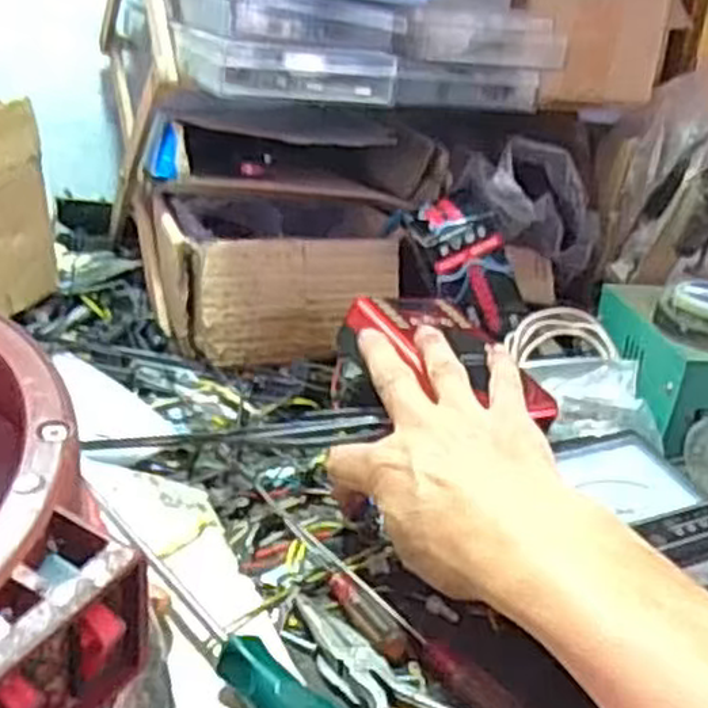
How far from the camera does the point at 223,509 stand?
53.3 centimetres

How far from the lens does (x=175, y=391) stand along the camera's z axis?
626mm

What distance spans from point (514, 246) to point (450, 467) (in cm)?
34.6

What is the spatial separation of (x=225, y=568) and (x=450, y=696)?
0.129 m

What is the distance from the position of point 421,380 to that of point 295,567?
11.7cm

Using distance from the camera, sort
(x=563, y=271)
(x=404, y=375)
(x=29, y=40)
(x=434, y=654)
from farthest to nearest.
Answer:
(x=29, y=40)
(x=563, y=271)
(x=404, y=375)
(x=434, y=654)

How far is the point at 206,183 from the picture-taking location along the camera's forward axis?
68.3cm

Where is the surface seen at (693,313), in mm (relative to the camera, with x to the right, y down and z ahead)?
(217, -26, 601)

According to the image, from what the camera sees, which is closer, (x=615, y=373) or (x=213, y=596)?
(x=213, y=596)

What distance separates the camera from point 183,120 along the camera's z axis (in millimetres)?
635

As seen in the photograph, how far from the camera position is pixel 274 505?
21.26 inches

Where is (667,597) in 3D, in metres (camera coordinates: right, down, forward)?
(0.109, 0.084, 0.332)

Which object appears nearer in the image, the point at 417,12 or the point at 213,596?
the point at 213,596

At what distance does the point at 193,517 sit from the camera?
510 millimetres

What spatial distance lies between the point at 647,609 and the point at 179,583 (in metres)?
0.234

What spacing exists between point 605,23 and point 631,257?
0.177m

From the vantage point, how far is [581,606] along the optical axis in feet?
1.106

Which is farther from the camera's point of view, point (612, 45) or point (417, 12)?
point (612, 45)

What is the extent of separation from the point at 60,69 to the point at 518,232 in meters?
0.447

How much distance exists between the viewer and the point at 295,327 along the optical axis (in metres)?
0.632

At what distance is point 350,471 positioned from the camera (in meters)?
0.471

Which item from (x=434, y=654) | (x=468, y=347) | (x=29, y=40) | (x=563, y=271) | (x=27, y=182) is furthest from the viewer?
(x=29, y=40)

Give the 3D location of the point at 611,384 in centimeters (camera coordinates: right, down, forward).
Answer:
(16.1, 1.9, 59.2)
